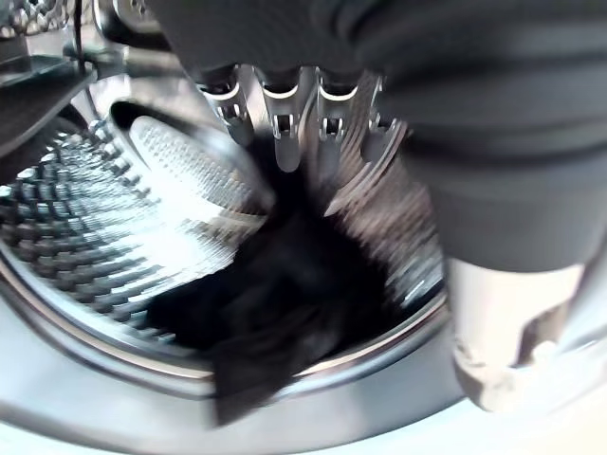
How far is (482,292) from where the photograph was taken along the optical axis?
68 millimetres

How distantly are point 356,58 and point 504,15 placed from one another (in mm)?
27

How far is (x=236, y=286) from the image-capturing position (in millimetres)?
128

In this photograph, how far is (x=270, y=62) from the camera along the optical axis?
7.1 cm

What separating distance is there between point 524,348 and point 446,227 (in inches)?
1.45

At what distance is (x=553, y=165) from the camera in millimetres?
49

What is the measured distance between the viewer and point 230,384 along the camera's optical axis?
0.332ft

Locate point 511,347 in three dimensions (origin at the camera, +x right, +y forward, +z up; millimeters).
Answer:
(50, 73, -26)

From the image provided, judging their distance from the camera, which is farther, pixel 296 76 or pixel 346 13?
pixel 296 76

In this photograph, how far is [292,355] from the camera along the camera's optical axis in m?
0.103

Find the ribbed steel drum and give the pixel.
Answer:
(114, 219)

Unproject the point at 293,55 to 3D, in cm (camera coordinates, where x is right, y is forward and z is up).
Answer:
(-0.4, 6.8, 4.3)

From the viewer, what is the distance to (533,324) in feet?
0.219

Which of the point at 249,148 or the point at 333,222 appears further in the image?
the point at 249,148

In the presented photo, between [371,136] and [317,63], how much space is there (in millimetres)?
98

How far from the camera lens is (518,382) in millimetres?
80

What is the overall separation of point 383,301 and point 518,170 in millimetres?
76

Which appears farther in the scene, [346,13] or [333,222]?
[333,222]
